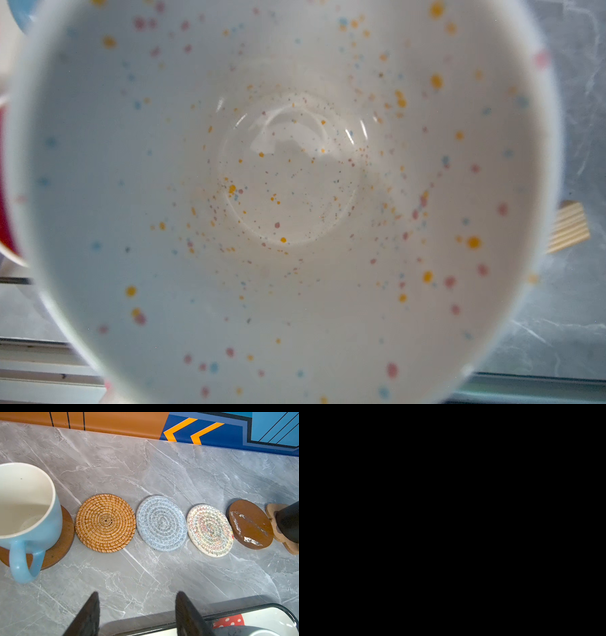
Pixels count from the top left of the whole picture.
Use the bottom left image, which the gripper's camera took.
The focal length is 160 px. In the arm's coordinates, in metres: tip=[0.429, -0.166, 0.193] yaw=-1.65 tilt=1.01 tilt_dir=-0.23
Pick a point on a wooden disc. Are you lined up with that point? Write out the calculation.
Wooden disc: pixel (60, 546)
Where the gripper would land, going straight down: (108, 608)
Offset right in the picture ≈ -0.081 m
Offset up in the picture ≈ 0.078 m
Picture right, in the arm's axes = (cos(yaw), sin(yaw)) = (cos(-1.65), sin(-1.65)) = (-0.079, -0.997)
Picture up, in the arm's axes = (-sin(yaw), cos(yaw)) = (0.997, -0.079)
Move = offset right × picture right + offset up × picture up = -0.081 × (-0.079, -0.997) + 0.078 × (0.997, -0.079) = (0.084, 0.075) m
New position = tip + move = (0.429, -0.166) + (0.084, 0.075) = (0.513, -0.091) m
Distance to move = √(0.084² + 0.075²) = 0.113 m
Lined up (within 0.02 m)? 0.113 ≥ 0.02, so no
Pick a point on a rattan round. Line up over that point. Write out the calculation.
Rattan round: pixel (105, 522)
Where the gripper would land, going straight down: (108, 608)
Offset right in the picture ≈ -0.016 m
Offset up in the picture ≈ 0.124 m
Picture right, in the arm's axes = (cos(yaw), sin(yaw)) = (cos(-1.65), sin(-1.65)) = (-0.079, -0.997)
Picture up, in the arm's axes = (-sin(yaw), cos(yaw)) = (0.997, -0.079)
Move = offset right × picture right + offset up × picture up = -0.016 × (-0.079, -0.997) + 0.124 × (0.997, -0.079) = (0.125, 0.006) m
New position = tip + move = (0.429, -0.166) + (0.125, 0.006) = (0.554, -0.160) m
Distance to move = √(0.125² + 0.006²) = 0.125 m
Lined up to begin with (within 0.02 m)? 0.125 ≥ 0.02, so no
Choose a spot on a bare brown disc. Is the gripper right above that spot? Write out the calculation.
Bare brown disc: pixel (250, 524)
Where the gripper would land, going straight down: (108, 608)
Offset right in the picture ≈ 0.295 m
Offset up in the picture ≈ 0.147 m
Picture right, in the arm's axes = (cos(yaw), sin(yaw)) = (cos(-1.65), sin(-1.65)) = (-0.079, -0.997)
Picture up, in the arm's axes = (-sin(yaw), cos(yaw)) = (0.997, -0.079)
Move = offset right × picture right + offset up × picture up = 0.295 × (-0.079, -0.997) + 0.147 × (0.997, -0.079) = (0.123, -0.306) m
New position = tip + move = (0.429, -0.166) + (0.123, -0.306) = (0.552, -0.472) m
Distance to move = √(0.123² + (-0.306)²) = 0.330 m
Lined up (within 0.02 m)? 0.330 ≥ 0.02, so no
